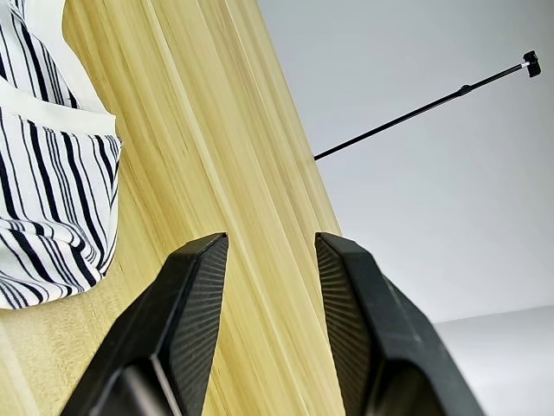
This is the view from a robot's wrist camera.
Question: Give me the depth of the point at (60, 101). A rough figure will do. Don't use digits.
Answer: Seven inches.

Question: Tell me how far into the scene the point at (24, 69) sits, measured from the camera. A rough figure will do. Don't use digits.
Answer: Six inches.

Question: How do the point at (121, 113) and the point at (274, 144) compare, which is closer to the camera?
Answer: The point at (121, 113).

